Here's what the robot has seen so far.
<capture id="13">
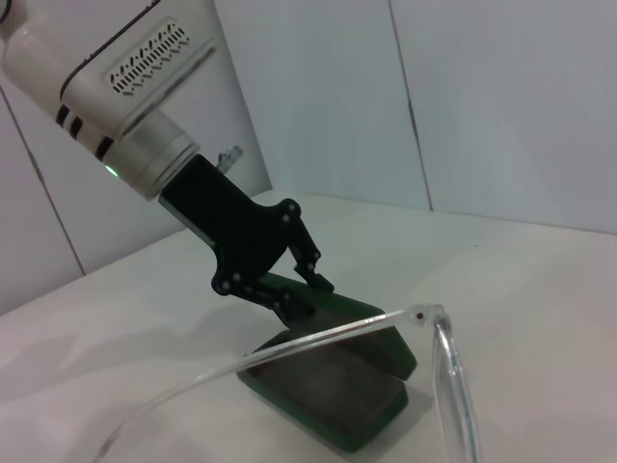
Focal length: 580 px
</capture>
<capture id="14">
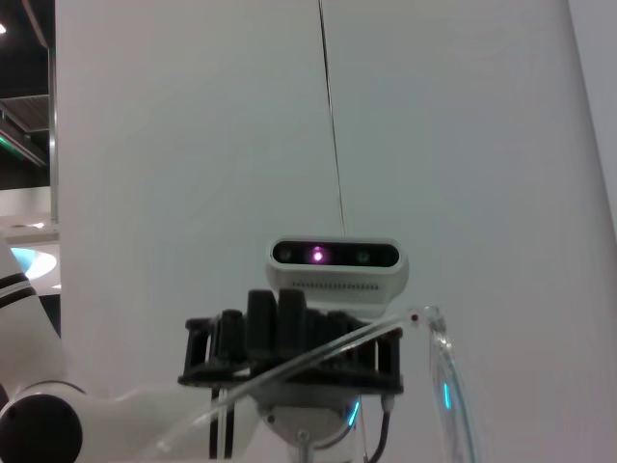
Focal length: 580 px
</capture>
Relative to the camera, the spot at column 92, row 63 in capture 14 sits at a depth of 33.9 in.
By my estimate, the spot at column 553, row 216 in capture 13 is 27.3 in from the camera.
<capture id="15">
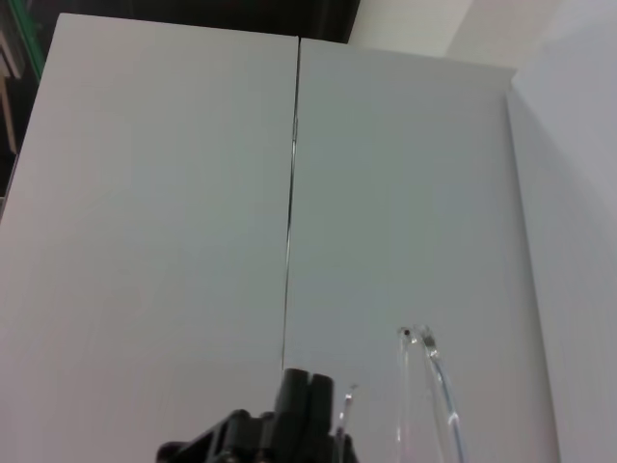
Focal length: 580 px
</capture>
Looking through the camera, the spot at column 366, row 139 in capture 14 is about 33.4 in away.
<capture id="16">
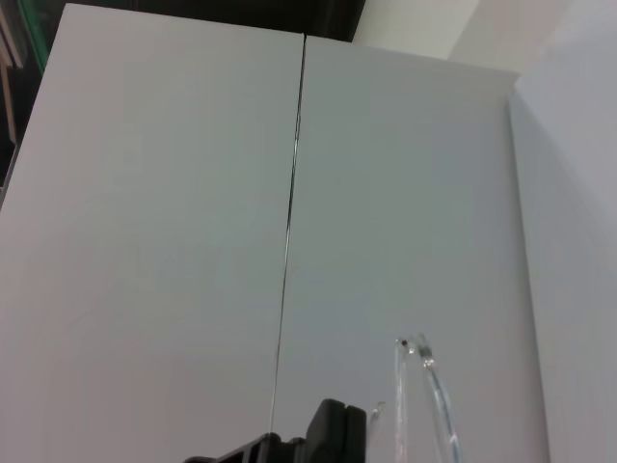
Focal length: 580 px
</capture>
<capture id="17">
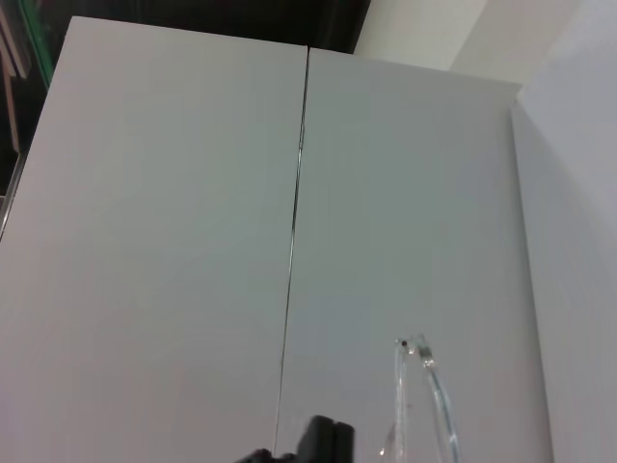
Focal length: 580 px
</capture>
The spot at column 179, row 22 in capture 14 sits 34.2 in from the camera.
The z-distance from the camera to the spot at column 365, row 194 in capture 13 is 37.7 in.
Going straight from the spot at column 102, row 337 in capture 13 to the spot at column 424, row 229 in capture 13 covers 17.7 in.
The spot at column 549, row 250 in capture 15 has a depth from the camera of 33.4 in.
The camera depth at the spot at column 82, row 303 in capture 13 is 34.9 in.
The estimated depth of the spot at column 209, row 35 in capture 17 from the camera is 38.3 in.
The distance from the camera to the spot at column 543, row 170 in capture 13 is 26.5 in.
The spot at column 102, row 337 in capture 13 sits 30.1 in from the camera.
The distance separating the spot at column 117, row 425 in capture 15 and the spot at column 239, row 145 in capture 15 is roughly 17.0 in.
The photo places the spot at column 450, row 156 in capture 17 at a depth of 38.2 in.
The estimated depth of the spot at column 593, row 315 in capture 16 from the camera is 28.7 in.
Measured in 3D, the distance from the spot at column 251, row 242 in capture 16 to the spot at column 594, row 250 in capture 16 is 17.9 in.
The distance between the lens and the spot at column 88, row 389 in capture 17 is 29.4 in.
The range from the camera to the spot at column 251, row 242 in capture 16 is 33.3 in.
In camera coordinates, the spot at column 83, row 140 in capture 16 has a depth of 33.9 in.
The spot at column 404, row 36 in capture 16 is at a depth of 87.6 in.
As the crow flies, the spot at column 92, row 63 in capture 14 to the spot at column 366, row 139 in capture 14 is 16.4 in.
